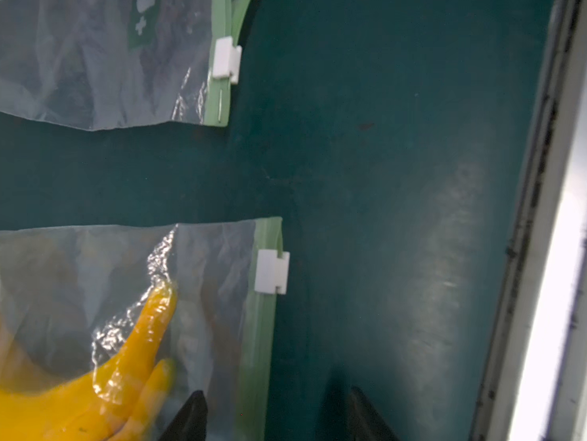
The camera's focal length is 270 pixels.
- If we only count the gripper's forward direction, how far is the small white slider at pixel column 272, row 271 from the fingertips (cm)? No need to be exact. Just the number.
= 3
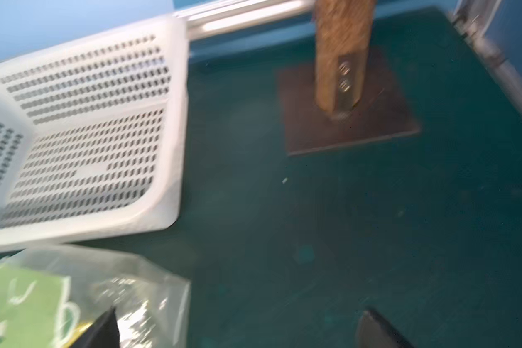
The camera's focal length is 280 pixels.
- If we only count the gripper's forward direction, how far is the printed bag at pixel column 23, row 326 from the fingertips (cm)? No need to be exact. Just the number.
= 8
